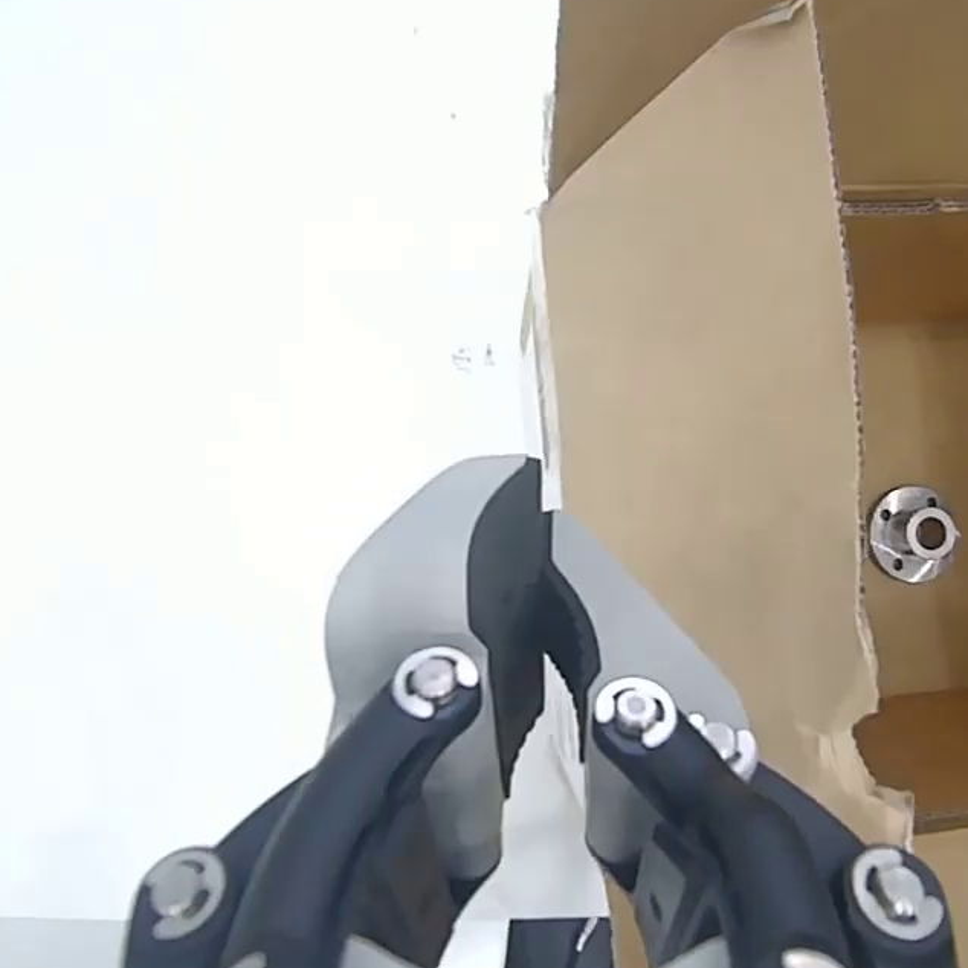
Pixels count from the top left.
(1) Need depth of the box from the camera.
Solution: about 19 cm
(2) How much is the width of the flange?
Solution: about 5 cm
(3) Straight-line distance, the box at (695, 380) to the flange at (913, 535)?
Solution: about 28 cm
